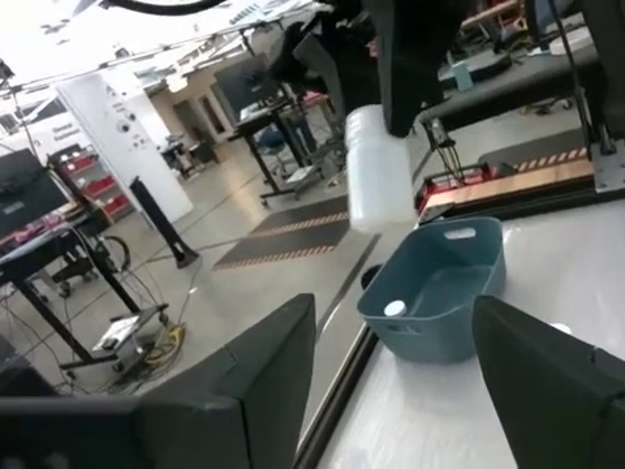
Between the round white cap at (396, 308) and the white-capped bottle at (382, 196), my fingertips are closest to the white-capped bottle.
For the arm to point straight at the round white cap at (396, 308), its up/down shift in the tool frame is 196 mm down.
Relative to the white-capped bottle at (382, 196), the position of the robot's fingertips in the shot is lower.
